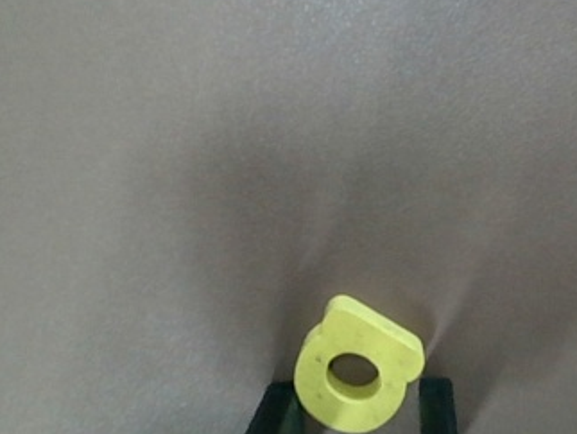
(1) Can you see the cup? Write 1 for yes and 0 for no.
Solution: 0
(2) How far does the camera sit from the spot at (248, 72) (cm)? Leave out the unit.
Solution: 15.0
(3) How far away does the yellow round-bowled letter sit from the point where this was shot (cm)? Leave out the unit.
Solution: 15.8
